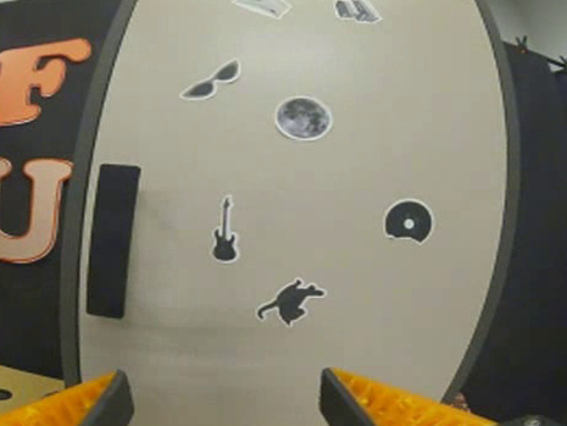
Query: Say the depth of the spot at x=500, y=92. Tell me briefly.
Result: It's 27 centimetres away.
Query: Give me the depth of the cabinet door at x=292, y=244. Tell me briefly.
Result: Looks like 24 centimetres.
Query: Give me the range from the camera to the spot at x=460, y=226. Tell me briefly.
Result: I'd say 25 centimetres.
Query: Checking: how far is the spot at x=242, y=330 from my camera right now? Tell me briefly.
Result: I'd estimate 23 centimetres.
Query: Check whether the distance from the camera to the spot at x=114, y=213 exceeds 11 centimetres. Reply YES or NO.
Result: YES
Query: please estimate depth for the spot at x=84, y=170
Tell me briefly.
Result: 22 centimetres from the camera.
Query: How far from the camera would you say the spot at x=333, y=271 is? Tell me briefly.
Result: Roughly 24 centimetres from the viewpoint.
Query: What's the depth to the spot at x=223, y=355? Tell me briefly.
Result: Roughly 23 centimetres from the viewpoint.
